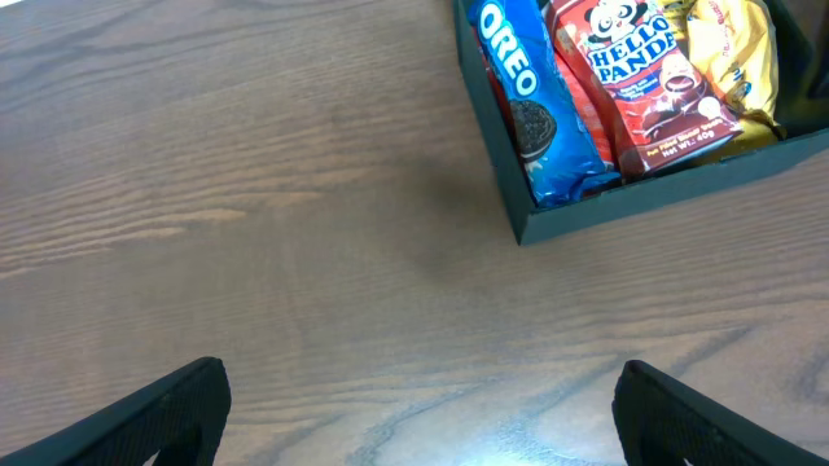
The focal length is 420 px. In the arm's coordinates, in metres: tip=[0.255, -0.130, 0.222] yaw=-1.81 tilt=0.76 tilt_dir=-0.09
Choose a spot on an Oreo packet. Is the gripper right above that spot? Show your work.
Oreo packet: at (565, 168)
Going straight down, the gripper lands at: (457, 366)
Offset right in the picture: about 0.069 m
Offset up in the picture: about 0.114 m
Picture right, in the arm's axes = (cos(yaw), sin(yaw)) = (cos(-1.81), sin(-1.81)) = (-0.237, -0.972)
Picture up, in the arm's axes = (-sin(yaw), cos(yaw)) = (0.972, -0.237)
Move = offset right * picture right + offset up * picture up = 0.069 * (-0.237, -0.972) + 0.114 * (0.972, -0.237) = (0.094, -0.094) m
Target = tip + move = (0.255, -0.130) + (0.094, -0.094) = (0.349, -0.224) m
Distance to move = sqrt(0.094^2 + (-0.094)^2) = 0.133 m
Lined up (within 0.02 m)? 0.133 >= 0.02, so no
